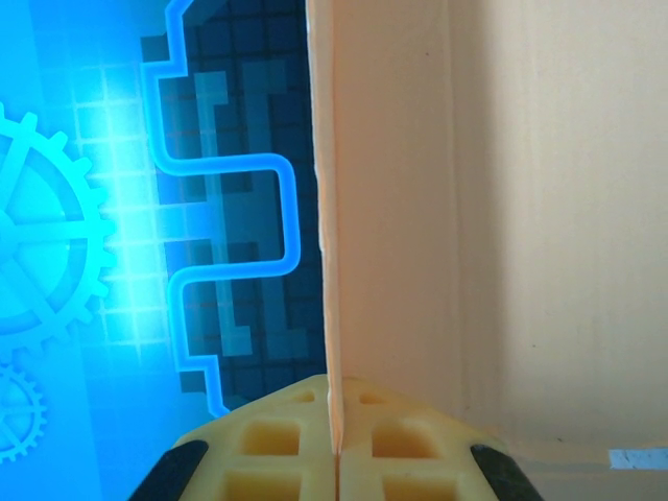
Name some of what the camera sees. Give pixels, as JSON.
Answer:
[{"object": "upright panel", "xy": [522, 209]}]

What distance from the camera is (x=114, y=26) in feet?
1.38

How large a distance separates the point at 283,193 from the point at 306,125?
7.5 cm

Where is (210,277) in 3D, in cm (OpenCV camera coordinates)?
(-13.7, 3.0, 45.0)

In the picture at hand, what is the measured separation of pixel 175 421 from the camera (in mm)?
471

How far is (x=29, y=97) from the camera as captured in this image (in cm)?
42.9

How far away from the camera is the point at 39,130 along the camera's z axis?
17.05 inches

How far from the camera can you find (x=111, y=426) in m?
0.47

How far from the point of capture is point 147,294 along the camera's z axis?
1.488 ft

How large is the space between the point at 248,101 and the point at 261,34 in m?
0.07

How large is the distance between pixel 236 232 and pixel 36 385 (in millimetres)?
299

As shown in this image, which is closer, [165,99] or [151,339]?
[165,99]

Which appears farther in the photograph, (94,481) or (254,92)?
(94,481)

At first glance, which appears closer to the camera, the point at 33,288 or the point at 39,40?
the point at 39,40

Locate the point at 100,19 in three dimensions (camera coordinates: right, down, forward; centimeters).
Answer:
(-24.3, -24.0, 41.8)

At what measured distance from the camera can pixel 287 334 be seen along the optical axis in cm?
45.7

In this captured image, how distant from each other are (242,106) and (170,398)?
13.31 inches

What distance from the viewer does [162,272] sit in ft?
1.48
